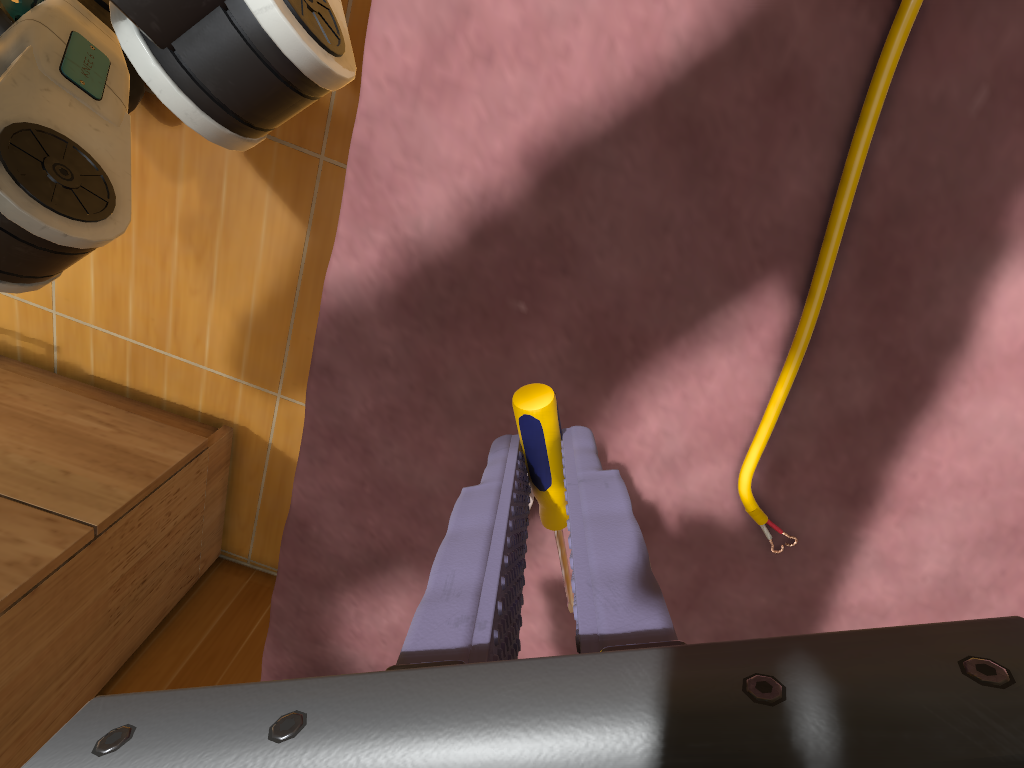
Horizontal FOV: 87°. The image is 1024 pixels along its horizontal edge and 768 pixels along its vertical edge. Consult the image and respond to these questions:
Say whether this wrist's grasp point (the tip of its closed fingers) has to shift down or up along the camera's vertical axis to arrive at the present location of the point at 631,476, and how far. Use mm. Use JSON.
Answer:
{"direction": "down", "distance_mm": 26}

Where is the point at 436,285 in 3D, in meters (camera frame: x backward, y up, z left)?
(-0.286, 0.052, 0.040)

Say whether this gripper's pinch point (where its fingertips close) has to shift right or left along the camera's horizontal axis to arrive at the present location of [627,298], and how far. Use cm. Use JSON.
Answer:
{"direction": "right", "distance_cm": 4.6}

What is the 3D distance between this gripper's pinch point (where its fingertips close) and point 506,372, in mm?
103

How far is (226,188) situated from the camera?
0.798 m

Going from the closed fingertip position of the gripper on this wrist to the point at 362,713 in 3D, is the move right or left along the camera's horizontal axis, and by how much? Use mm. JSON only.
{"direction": "left", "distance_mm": 32}

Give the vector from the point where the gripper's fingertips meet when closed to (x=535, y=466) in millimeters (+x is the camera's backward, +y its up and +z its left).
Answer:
(11, -1, 4)

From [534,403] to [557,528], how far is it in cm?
6.6

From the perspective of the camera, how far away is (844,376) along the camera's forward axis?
0.916ft

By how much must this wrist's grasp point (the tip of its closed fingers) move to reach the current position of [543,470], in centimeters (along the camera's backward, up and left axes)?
(1.0, -0.2, 0.1)

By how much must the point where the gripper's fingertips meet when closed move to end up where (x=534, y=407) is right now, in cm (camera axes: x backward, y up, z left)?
(2.7, 2.1, 0.5)

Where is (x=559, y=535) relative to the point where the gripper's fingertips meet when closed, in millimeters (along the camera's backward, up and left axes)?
(-23, -35, -7)

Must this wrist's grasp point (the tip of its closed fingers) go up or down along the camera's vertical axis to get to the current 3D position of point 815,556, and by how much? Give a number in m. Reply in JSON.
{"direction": "down", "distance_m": 0.075}

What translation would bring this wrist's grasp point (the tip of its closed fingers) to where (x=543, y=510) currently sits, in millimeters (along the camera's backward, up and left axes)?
(-9, -21, 0)

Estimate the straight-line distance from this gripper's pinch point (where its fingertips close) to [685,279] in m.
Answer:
0.127

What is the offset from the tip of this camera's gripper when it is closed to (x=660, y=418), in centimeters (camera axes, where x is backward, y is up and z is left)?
(-9.5, 1.0, -7.0)

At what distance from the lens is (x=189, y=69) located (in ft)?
1.160

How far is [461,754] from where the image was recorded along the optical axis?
60mm
